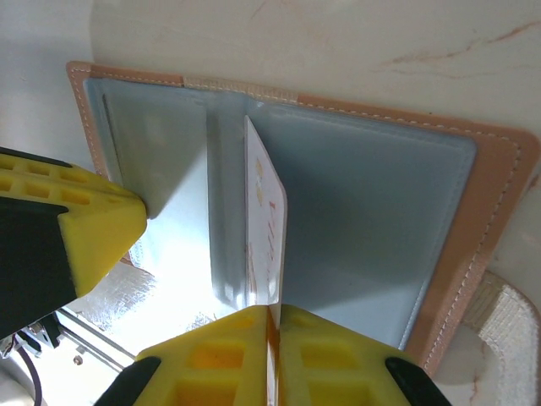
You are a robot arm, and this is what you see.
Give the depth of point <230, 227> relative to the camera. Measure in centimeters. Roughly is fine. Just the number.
13

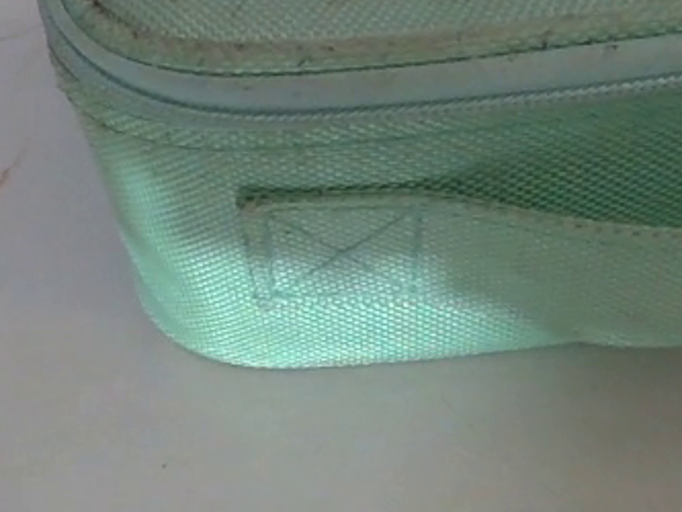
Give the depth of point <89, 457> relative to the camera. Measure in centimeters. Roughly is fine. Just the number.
18

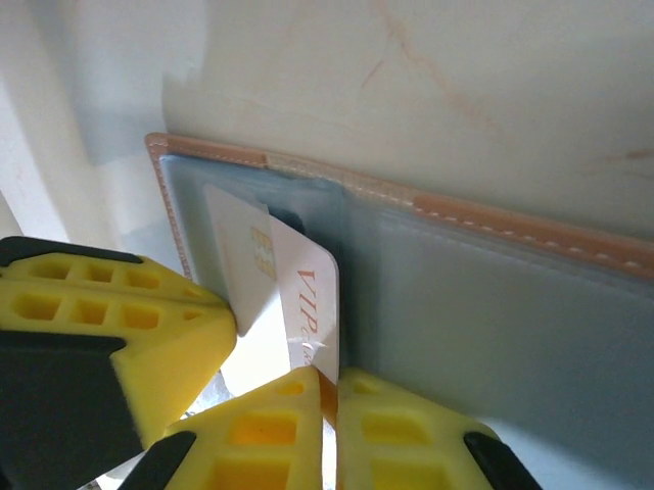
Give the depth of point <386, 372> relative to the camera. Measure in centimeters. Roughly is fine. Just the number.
10

